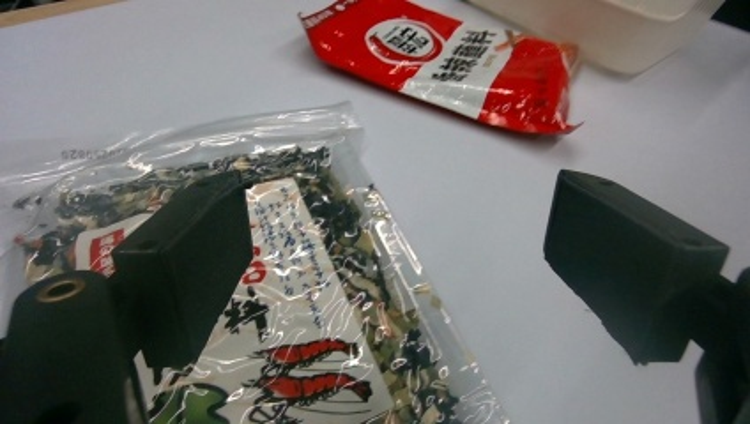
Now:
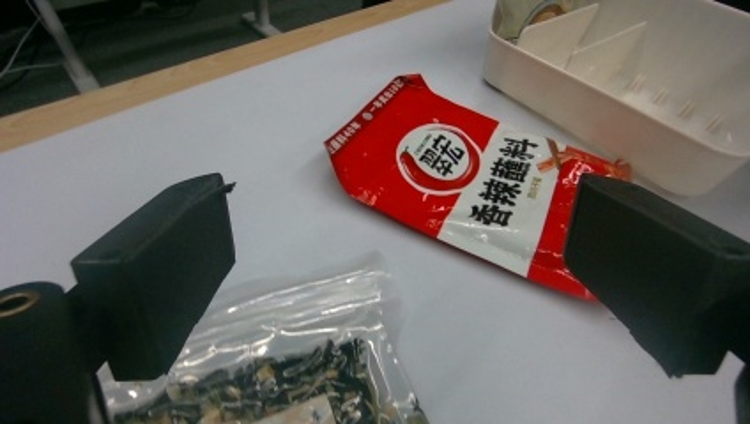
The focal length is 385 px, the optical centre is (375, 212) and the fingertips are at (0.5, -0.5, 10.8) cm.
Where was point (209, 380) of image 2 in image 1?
[191, 166]
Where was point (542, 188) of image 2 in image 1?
[496, 60]
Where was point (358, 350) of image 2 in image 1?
[324, 155]
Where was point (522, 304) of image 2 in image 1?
[474, 140]
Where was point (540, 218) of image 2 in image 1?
[491, 77]
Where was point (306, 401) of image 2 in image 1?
[276, 181]
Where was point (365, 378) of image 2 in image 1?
[328, 173]
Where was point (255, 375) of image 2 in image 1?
[232, 164]
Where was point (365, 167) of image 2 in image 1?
[337, 41]
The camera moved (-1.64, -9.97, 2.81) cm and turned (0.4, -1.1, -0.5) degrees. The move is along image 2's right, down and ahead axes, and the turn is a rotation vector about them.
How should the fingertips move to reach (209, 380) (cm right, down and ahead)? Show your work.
Same point in image 1: (191, 166)
Lens distortion: small
Corrected for the turn = (191, 166) rotated by (-0.4, 1.1, 0.5) degrees = (201, 168)
Shift in y = 168 - 380 = -212 px
Pixels from centre = 168 - 212 = -44 px
Depth = (focal length * move down - pixels from centre * move ahead) / shift = (385 * (-9.97) - (-44) * 2.81) / (-212) = (-3838.45 - (-123.64)) / (-212) = -3714.81 / (-212) = 17.5 cm
Right of the camera = (x - centre x) * depth / focal length = (209 - 375) * 17.5 / 385 = -7.5 cm
Down from the camera = (y - centre y) * depth / focal length = (380 - 212) * 17.5 / 385 = 7.6 cm
From the fingertips = (right, down, depth) - fingertips = (-7.5, 7.6, 17.5) - (0.5, -0.5, 10.8) = (-8.0, 8.1, 6.7) cm
Between the fingers? no
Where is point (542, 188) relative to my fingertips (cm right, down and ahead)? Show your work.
Same point in image 1: (496, 60)
Lens distortion: small
Corrected for the turn = (496, 60) rotated by (-0.4, 1.1, 0.5) degrees = (505, 63)
Shift in y = 63 - 188 = -125 px
Pixels from centre = 63 - 212 = -149 px
Depth = (focal length * move down - pixels from centre * move ahead) / shift = (385 * (-9.97) - (-149) * 2.81) / (-125) = (-3838.45 - (-418.69)) / (-125) = -3419.76 / (-125) = 27.4 cm
Right of the camera = (x - centre x) * depth / focal length = (542 - 375) * 27.4 / 385 = 11.9 cm
Down from the camera = (y - centre y) * depth / focal length = (188 - 212) * 27.4 / 385 = -1.7 cm
From the fingertips = (right, down, depth) - fingertips = (11.9, -1.7, 27.4) - (0.5, -0.5, 10.8) = (11.4, -1.2, 16.6) cm
Between the fingers? no
